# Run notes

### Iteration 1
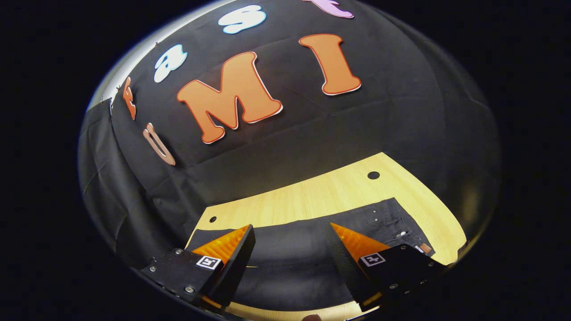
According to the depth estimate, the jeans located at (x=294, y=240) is 37.7 cm from the camera.

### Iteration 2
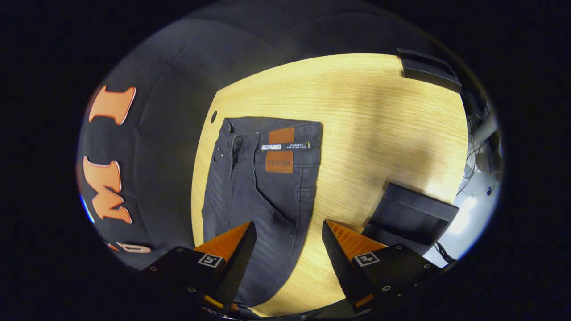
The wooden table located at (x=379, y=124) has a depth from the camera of 11.3 cm.
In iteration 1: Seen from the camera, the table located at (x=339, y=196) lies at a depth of 49.8 cm.
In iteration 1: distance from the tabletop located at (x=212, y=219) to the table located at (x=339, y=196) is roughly 65.8 cm
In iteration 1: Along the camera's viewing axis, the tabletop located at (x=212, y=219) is 65.1 cm out.
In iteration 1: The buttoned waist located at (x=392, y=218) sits 29.8 cm from the camera.
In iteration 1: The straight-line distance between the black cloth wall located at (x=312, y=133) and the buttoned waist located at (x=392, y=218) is 43.3 cm.
